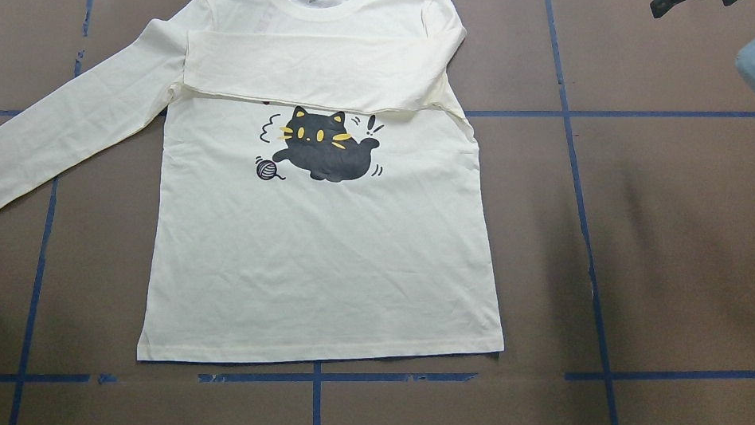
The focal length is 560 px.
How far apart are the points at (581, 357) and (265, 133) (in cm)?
56.2
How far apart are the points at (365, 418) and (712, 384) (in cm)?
47.6
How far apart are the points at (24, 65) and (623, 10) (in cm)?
103.1
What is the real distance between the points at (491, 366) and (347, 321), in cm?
20.6
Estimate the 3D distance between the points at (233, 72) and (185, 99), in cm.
9.1
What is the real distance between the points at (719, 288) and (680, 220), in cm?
10.7
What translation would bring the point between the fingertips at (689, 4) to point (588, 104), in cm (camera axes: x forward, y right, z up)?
20.9, -3.0, -9.7
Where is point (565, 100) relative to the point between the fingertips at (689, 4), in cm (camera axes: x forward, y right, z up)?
21.5, -6.4, -8.9
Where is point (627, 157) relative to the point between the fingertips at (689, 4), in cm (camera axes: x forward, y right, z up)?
18.0, 1.9, -18.3
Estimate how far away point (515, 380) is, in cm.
75.9
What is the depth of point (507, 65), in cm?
93.6
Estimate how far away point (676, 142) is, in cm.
88.9
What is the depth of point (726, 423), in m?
0.74
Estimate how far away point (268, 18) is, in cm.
95.6
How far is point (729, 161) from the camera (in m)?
0.87
